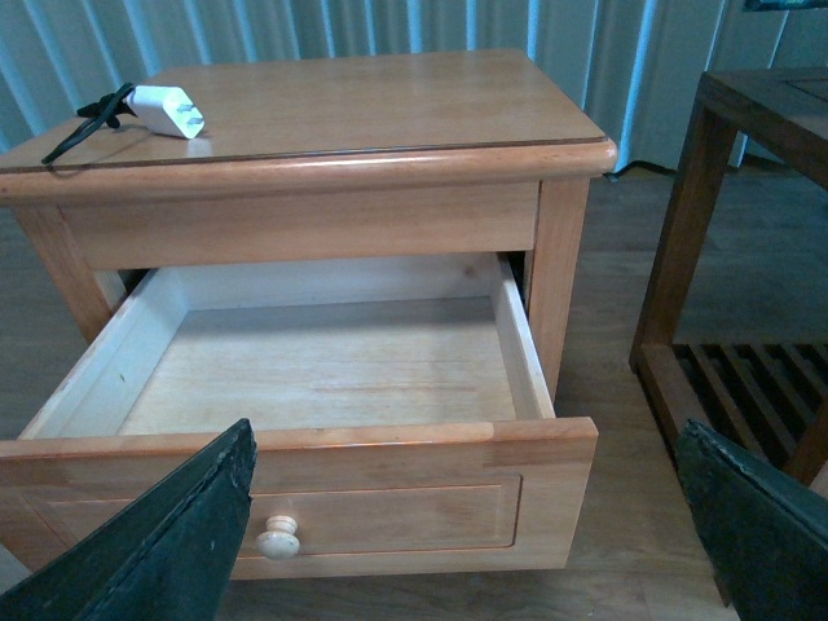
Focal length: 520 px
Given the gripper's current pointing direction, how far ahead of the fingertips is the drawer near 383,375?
30.3 centimeters
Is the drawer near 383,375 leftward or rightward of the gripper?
Left
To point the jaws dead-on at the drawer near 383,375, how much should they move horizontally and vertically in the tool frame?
Left: 3.7 centimeters and down: 21.1 centimeters
